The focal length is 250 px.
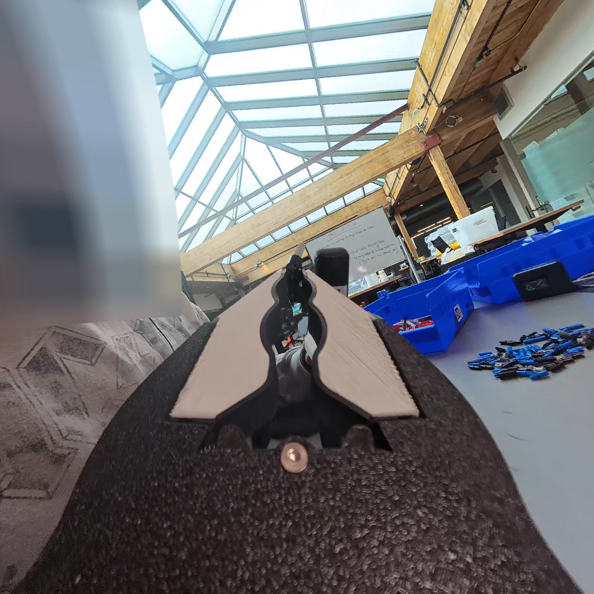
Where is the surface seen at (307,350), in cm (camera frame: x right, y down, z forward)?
(1.1, 5.5, 25.7)

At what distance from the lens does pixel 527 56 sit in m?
3.929

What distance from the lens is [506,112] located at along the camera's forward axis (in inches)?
185.09

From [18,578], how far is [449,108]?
6.655 m

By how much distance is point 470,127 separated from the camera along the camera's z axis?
4.982 meters

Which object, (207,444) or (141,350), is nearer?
(207,444)

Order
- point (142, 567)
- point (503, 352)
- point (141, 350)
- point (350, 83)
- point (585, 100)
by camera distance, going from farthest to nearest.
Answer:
point (350, 83), point (585, 100), point (503, 352), point (141, 350), point (142, 567)

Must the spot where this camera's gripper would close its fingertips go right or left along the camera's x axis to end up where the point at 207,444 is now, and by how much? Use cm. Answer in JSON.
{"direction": "left", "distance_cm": 2.1}

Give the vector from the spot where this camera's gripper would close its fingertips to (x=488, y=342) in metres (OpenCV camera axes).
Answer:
(0.302, 0.086, 0.240)

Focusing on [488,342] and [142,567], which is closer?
[142,567]

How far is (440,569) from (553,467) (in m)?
0.211

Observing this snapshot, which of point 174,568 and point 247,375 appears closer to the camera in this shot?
point 174,568

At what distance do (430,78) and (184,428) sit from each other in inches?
235.64

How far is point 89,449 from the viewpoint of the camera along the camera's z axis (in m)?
0.187

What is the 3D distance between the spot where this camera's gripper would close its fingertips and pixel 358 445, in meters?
0.108

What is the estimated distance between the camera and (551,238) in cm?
51.9

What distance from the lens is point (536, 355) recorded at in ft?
0.953

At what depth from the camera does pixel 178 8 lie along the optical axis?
10.892 feet

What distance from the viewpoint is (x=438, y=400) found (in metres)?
0.067

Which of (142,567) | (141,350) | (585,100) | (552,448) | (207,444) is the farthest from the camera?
(585,100)

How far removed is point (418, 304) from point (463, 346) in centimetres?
29.7

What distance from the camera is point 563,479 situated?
6.24 inches

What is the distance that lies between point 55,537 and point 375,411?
68 mm

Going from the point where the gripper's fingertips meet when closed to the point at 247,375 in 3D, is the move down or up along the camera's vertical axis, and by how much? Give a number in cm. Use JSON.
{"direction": "down", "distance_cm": 3.8}

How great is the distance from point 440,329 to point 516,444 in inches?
9.75

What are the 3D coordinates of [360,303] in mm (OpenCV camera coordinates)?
(840, 88, 3291)

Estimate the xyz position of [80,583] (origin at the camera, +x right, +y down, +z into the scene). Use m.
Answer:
(-0.032, 0.043, 0.037)
